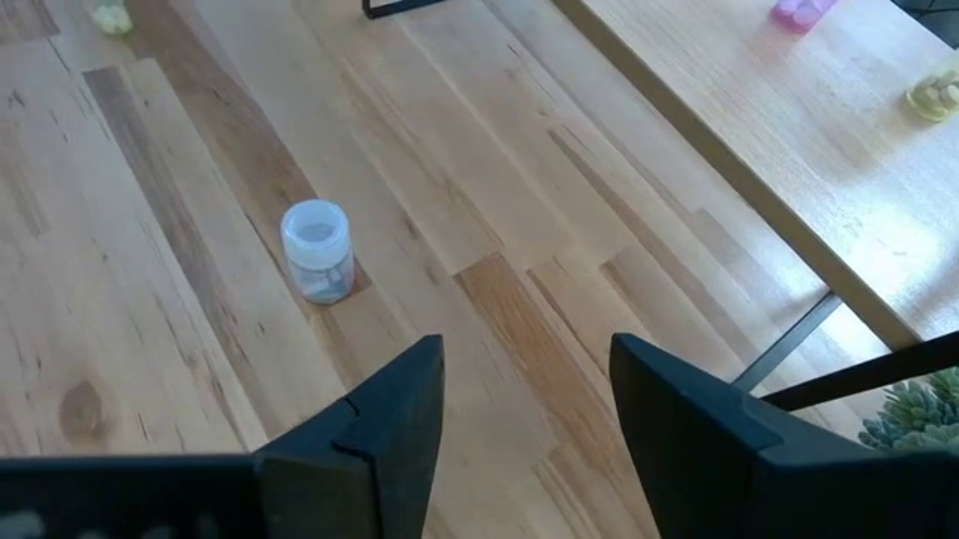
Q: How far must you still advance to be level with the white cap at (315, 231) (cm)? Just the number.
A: 13.5
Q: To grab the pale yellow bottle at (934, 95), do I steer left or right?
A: right
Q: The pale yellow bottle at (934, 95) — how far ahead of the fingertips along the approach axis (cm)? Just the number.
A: 14.9
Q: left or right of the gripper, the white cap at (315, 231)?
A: left
